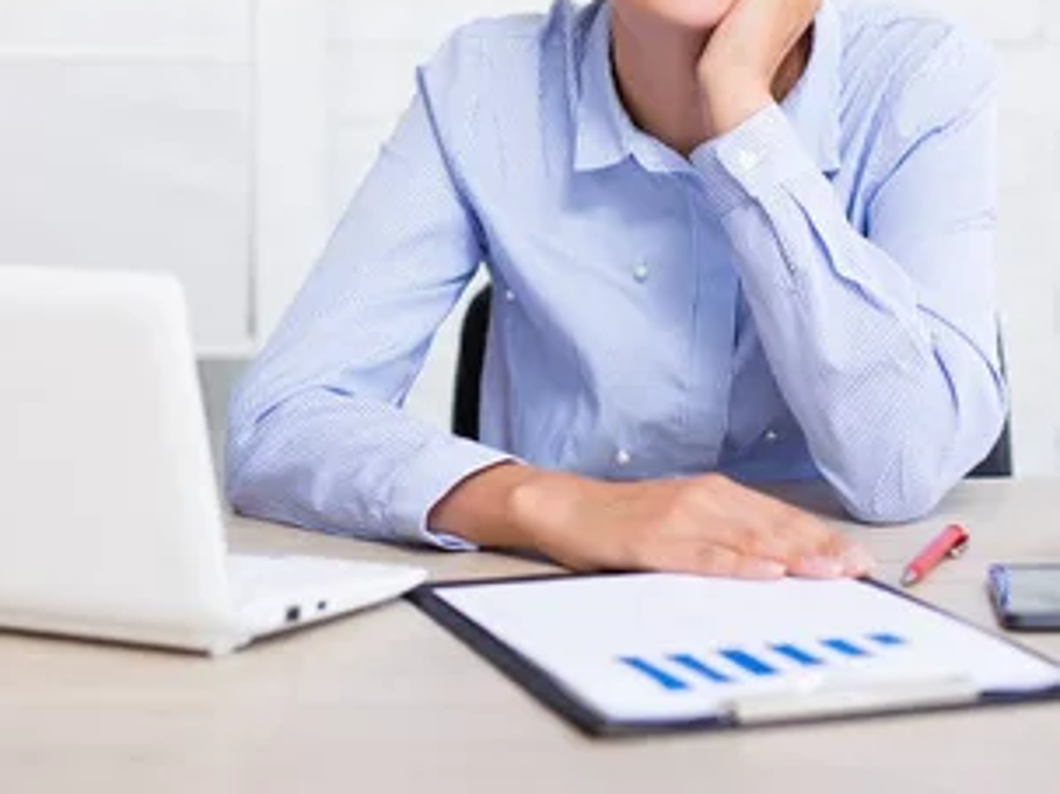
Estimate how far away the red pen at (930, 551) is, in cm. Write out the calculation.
Edge pixels: (903, 586), (965, 526)
Physical span parallel to the image plane ≈ 4.9 cm
Apparent span = √((965 − 903)² + (586 − 526)²) = 86 px
Focal length ≈ 2390 px
Depth = focal length × physical span / apparent span = 2390 × 4.9 / 86 = 136.2 cm
